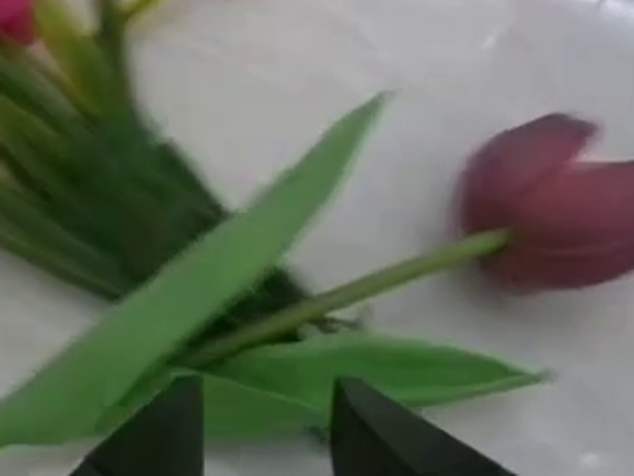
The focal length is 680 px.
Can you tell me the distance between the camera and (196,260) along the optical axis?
5.08 inches

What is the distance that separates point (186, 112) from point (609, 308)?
115mm

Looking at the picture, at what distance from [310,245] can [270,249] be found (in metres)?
0.037

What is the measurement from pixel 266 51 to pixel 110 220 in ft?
0.238

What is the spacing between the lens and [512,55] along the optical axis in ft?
0.664

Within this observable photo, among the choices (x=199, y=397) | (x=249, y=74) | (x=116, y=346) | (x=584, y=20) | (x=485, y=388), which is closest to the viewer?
(x=199, y=397)

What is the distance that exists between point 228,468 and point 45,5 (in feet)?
0.384

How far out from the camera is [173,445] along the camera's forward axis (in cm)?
7.5

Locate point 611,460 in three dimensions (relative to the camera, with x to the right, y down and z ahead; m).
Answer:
(0.062, 0.048, 0.153)

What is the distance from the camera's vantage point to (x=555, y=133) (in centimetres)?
15.8

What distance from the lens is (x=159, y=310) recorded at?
0.126m

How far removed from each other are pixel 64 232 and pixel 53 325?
0.022 meters

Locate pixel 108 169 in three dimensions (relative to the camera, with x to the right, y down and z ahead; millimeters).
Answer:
(-47, -16, 150)

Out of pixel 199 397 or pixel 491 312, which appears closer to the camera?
pixel 199 397

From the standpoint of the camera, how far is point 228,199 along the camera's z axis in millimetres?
170

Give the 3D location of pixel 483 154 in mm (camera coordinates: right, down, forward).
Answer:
(35, -18, 157)

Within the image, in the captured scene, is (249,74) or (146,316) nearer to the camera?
(146,316)

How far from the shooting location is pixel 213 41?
0.193 m

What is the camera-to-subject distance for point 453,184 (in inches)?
7.10

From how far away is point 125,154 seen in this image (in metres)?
0.153

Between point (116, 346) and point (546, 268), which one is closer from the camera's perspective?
point (116, 346)

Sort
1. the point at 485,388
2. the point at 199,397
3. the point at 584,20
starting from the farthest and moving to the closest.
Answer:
the point at 584,20, the point at 485,388, the point at 199,397

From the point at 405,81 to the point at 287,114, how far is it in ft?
0.113
